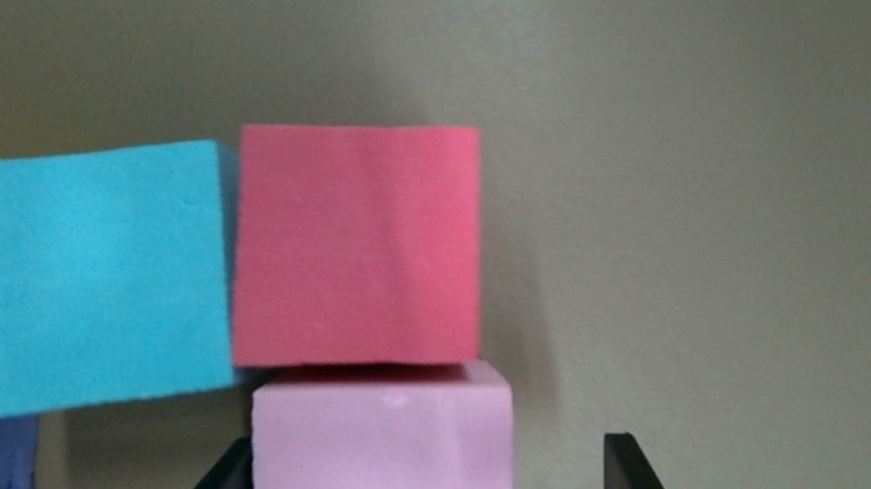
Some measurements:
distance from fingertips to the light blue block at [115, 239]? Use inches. ~3.9 in
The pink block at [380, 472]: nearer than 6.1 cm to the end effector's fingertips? yep
